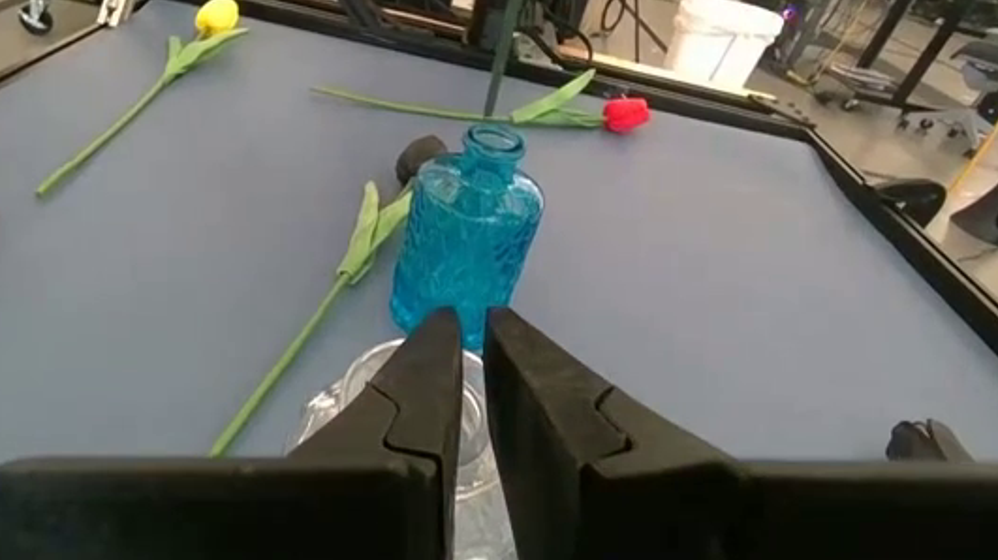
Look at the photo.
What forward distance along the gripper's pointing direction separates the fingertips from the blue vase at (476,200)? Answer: 180 mm
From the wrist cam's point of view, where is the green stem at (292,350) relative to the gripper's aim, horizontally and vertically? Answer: 70 mm to the left; 101 mm down
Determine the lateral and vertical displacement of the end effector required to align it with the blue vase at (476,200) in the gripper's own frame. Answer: 18 mm to the right; 32 mm down
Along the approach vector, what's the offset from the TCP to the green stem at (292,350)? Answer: 159 mm
